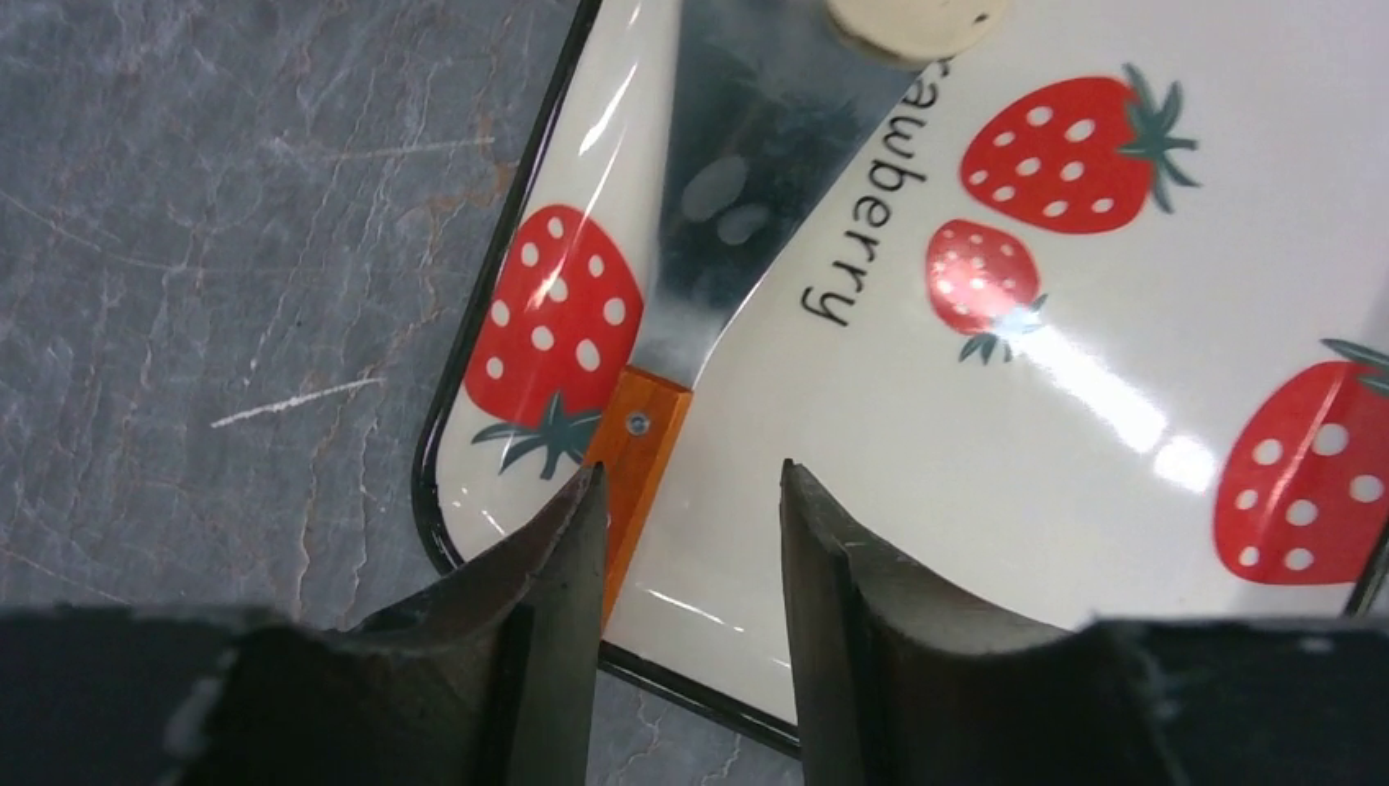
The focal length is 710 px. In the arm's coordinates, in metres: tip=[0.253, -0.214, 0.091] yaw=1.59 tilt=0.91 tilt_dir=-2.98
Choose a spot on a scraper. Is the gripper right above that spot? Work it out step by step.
Scraper: pixel (737, 164)
Spot straight below the gripper: (739, 459)
Gap right in the picture ≈ 0.000 m
Gap up in the picture ≈ 0.092 m
Picture right, in the arm's axes = (cos(yaw), sin(yaw)) = (cos(1.59), sin(1.59)) = (-0.019, 1.000)
Picture up, in the arm's axes = (-sin(yaw), cos(yaw)) = (-1.000, -0.019)
Move = gap right × picture right + gap up × picture up = 0.000 × (-0.019, 1.000) + 0.092 × (-1.000, -0.019) = (-0.092, -0.002) m
New position = tip + move = (0.253, -0.214) + (-0.092, -0.002) = (0.161, -0.216) m
Length of the move = √((-0.092)² + (-0.002)²) = 0.092 m
Lined up (within 0.02 m)? 0.092 ≥ 0.02, so no
